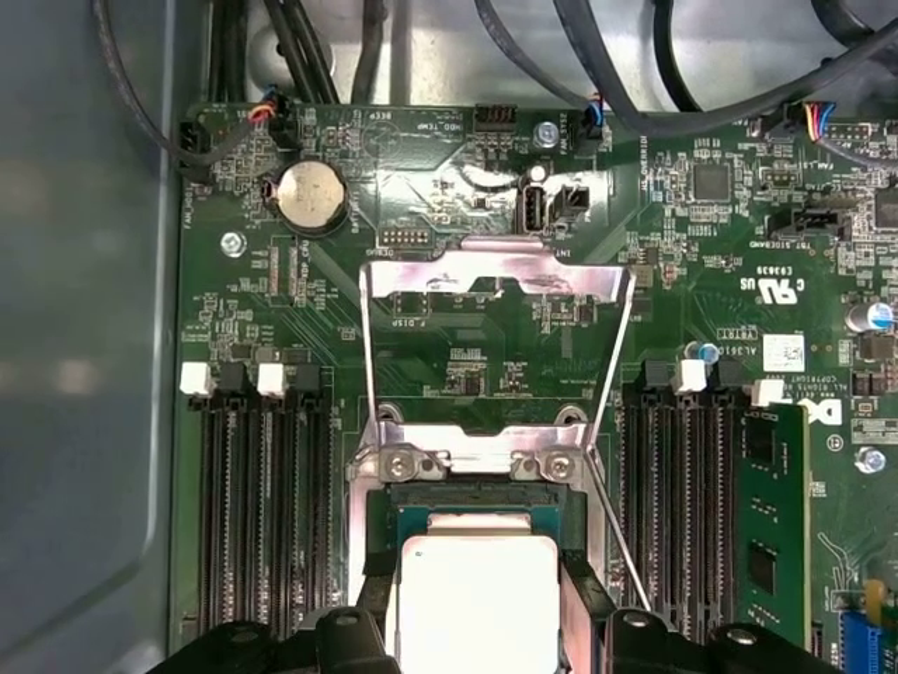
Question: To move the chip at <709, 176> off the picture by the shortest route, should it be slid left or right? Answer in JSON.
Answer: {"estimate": "right"}

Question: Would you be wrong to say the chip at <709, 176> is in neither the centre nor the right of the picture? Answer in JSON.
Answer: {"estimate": "yes"}

